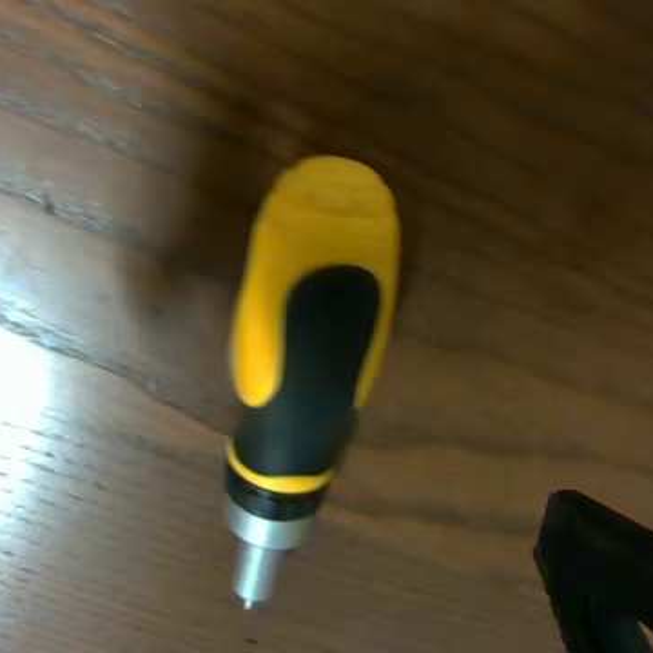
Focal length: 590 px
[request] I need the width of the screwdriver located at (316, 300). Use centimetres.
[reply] Approximately 2.6 centimetres
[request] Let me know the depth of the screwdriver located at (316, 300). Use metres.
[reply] Approximately 0.102 metres
